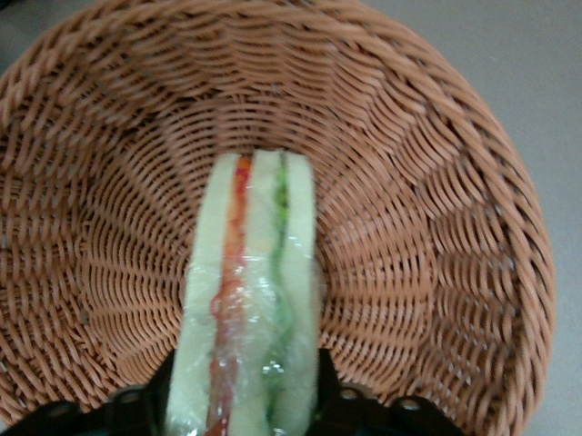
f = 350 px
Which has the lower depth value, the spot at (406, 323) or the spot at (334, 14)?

the spot at (334, 14)

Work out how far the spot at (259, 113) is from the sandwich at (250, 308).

10.7 cm

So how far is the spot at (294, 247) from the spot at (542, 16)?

16.4 cm

